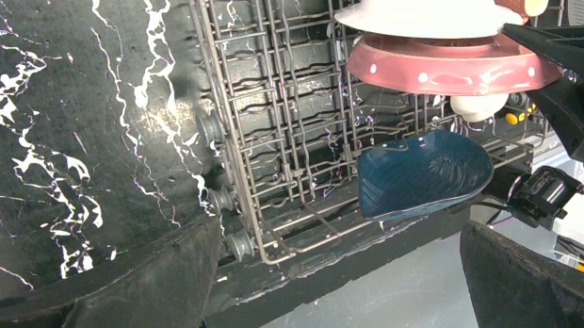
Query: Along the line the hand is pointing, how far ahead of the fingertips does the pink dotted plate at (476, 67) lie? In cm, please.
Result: 17.3 cm
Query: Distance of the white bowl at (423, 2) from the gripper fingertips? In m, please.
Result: 0.270 m
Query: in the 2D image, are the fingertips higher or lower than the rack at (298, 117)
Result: lower
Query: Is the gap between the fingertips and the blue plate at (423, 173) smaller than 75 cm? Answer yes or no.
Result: yes
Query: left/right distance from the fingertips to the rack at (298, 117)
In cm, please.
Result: left by 5.1 cm
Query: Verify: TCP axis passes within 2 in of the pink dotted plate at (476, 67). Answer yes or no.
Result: no
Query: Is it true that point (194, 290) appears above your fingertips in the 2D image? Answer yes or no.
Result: no
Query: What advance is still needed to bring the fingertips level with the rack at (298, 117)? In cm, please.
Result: 26.9 cm
